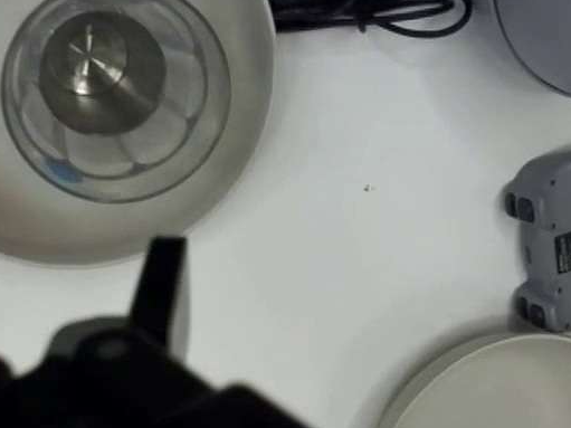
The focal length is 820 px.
[INFO] range the surface at (148, 124) to the white table at (311, 151): 6.6 inches
[INFO] the white table at (311, 151) distance to camera: 21.3 inches
[INFO] the surface at (148, 124) depth from viewpoint: 15.7 inches
[INFO] real distance the surface at (325, 257) to the surface at (38, 225): 7.8 inches
[INFO] the surface at (325, 257) camera depth: 22.4 inches
